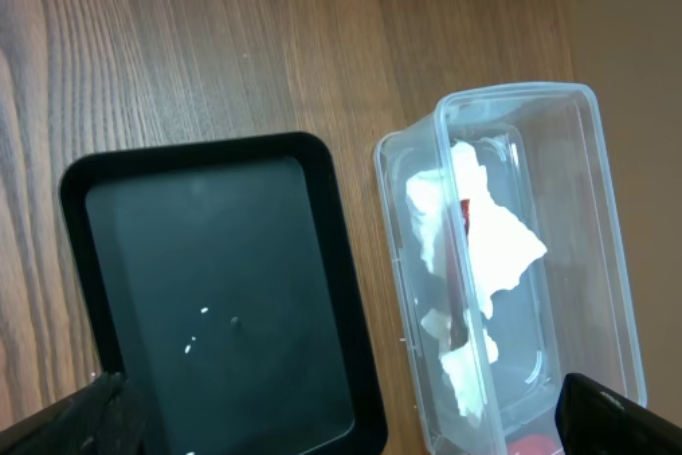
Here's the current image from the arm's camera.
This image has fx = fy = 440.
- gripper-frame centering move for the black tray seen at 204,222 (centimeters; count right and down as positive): -11, 6
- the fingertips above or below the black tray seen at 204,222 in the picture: below
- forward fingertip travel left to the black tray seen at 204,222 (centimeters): 24
